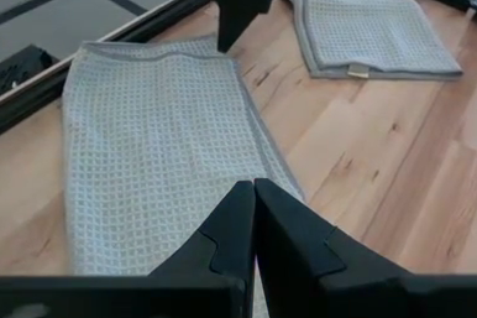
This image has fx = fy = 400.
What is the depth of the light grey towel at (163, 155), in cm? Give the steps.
Physical size ≈ 20.3 cm
Edge pixels: (66, 161), (276, 149)
Size in the image = sqrt((276 - 66)^2 + (161 - 149)^2) = 210 px
Distance from the camera = focal length * physical size / size in the image = 400 * 20.3 / 210 = 38.7 cm
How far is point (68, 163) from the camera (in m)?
0.369
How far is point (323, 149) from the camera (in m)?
0.413
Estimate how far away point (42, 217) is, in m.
0.334
